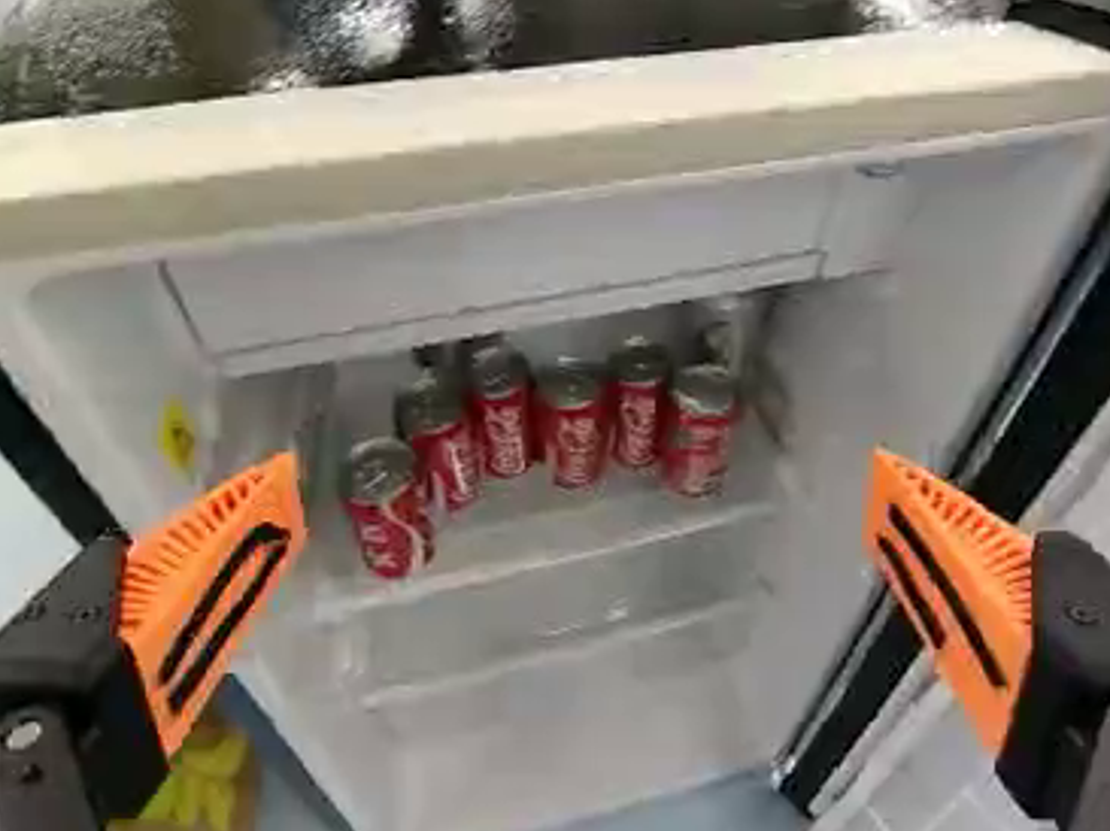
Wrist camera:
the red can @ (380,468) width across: 4.7 centimetres.
